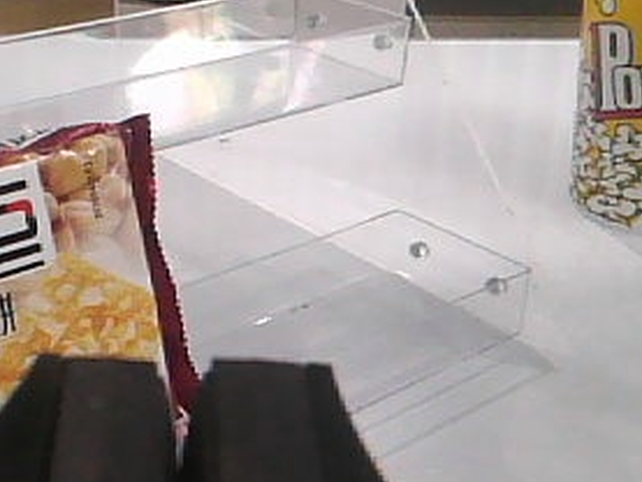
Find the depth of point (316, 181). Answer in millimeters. around 666 mm
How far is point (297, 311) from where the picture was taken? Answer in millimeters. around 526 mm
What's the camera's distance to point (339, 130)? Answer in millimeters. around 742 mm
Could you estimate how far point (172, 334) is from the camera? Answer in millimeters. around 398 mm
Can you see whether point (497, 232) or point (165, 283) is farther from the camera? point (497, 232)
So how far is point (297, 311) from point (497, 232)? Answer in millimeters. around 141 mm
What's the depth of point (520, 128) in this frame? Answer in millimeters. around 763 mm
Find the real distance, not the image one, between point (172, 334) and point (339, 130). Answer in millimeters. around 365 mm
